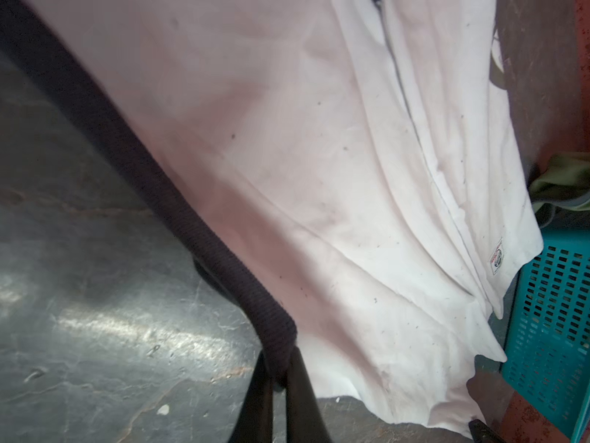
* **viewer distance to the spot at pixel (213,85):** 11.5 cm
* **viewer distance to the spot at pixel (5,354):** 9.4 cm
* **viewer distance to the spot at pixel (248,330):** 15.9 cm
